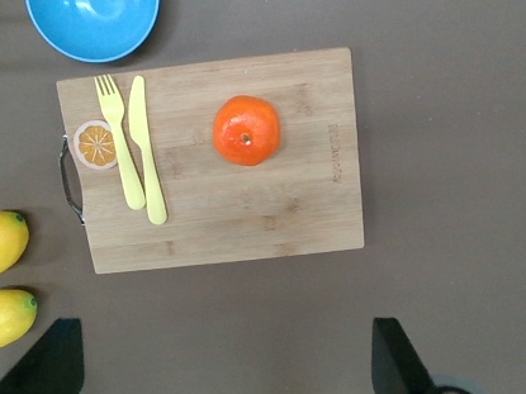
Q: In the frame, which way do you look from the wooden cutting board seen at (290, 204) to find the orange seen at (246, 124): down or up?
A: up
Q: If the goal is to move the gripper toward the wooden cutting board seen at (290, 204), is the correct sideways direction left or right?
A: right
